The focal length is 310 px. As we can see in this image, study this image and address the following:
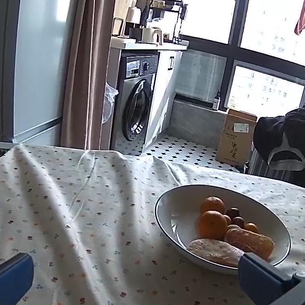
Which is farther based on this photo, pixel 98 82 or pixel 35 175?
pixel 98 82

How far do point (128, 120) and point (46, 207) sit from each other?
5.233 feet

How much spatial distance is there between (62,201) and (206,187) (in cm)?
23.8

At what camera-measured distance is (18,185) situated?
48.4 centimetres

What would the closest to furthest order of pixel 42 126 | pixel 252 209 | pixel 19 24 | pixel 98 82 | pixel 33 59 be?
pixel 252 209 < pixel 19 24 < pixel 33 59 < pixel 42 126 < pixel 98 82

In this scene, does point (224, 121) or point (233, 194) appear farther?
point (224, 121)

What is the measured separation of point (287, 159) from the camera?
1315 mm

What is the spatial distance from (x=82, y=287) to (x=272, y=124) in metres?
1.277

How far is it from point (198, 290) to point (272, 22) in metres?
2.831

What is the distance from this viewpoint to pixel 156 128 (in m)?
2.768

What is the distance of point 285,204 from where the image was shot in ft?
1.955

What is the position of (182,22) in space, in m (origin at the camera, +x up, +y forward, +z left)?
(1.240, 2.776, -0.292)

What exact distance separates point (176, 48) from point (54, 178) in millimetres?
2286

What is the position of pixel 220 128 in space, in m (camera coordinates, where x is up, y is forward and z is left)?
(0.228, 2.891, -0.645)

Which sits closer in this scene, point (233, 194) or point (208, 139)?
point (233, 194)

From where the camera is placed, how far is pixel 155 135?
2776 mm

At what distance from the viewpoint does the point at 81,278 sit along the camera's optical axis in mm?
323

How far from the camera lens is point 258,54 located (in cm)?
272.2

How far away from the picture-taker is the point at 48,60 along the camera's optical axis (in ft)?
3.713

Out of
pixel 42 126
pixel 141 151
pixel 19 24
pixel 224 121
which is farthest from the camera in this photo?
pixel 224 121

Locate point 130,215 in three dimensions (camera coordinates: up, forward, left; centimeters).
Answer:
(-9.5, 45.9, 3.2)

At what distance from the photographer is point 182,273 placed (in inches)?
14.63

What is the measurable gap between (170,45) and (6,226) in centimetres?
238.4
